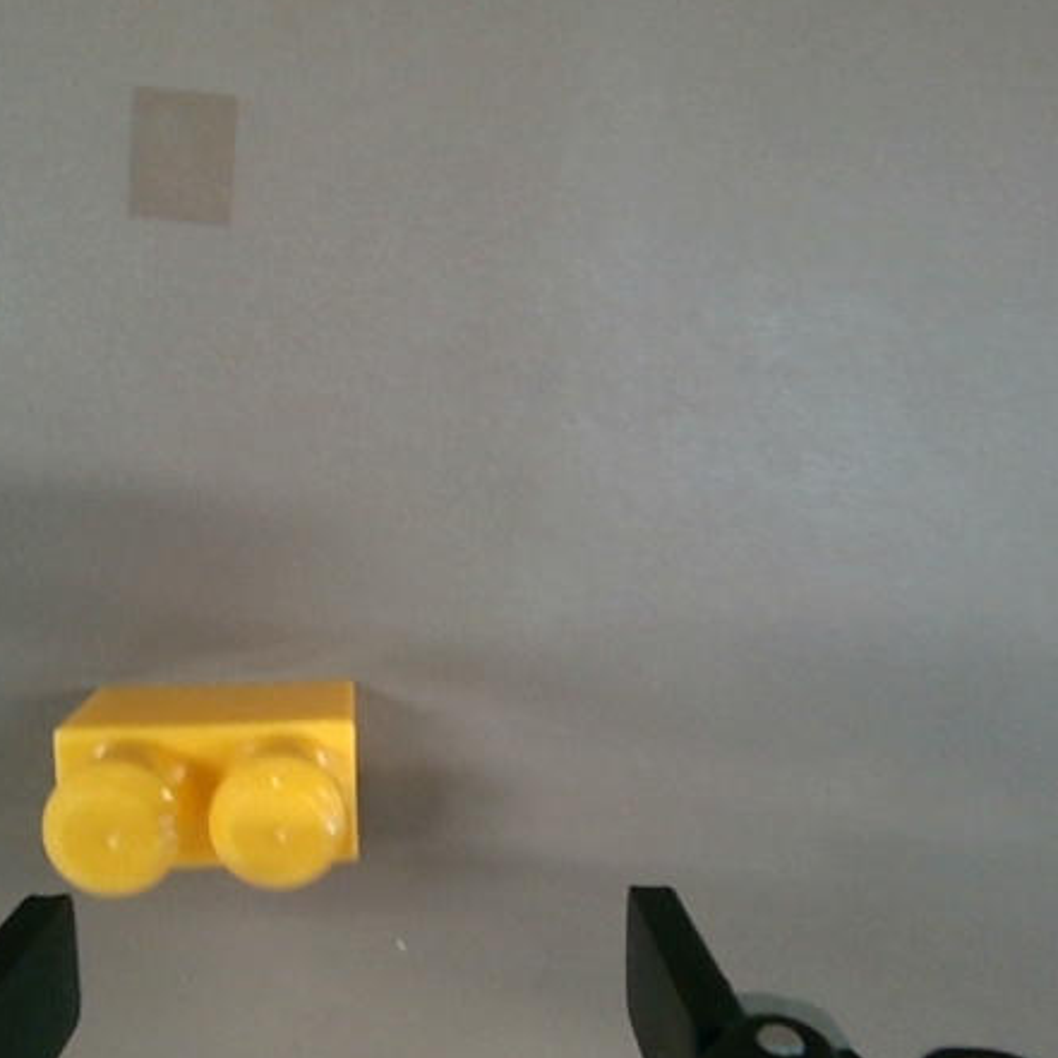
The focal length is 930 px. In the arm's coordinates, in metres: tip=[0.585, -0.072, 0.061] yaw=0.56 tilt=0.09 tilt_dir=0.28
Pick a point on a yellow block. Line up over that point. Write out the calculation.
Yellow block: pixel (214, 785)
Spot straight below the gripper: (353, 835)
Offset right in the picture ≈ -0.029 m
Offset up in the picture ≈ 0.012 m
Picture right, in the arm's axes = (cos(yaw), sin(yaw)) = (cos(0.56), sin(0.56)) = (0.847, 0.531)
Picture up, in the arm's axes = (-sin(yaw), cos(yaw)) = (-0.531, 0.847)
Move = offset right × picture right + offset up × picture up = -0.029 × (0.847, 0.531) + 0.012 × (-0.531, 0.847) = (-0.031, -0.005) m
New position = tip + move = (0.585, -0.072) + (-0.031, -0.005) = (0.554, -0.077) m
Distance to move = √((-0.031)² + (-0.005)²) = 0.031 m
Already lined up (within 0.02 m)? 0.031 ≥ 0.02, so no
